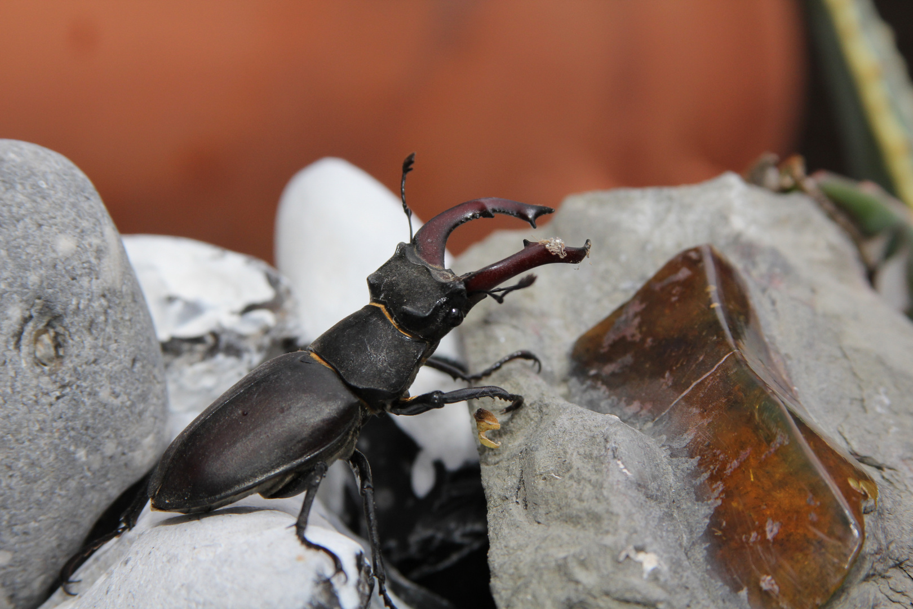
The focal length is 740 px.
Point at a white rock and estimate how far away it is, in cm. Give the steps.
Pixel: (336, 284)
Edge pixels: (303, 169), (453, 470)
Apparent span = sqrt((453 - 303)^2 + (470 - 169)^2) = 336 px
Real span: about 4.3 cm
Depth = focal length * real span / apparent span = 740 * 4.3 / 336 = 9.5 cm
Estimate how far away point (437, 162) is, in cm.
12.1
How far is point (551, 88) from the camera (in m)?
0.123
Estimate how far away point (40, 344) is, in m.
0.060
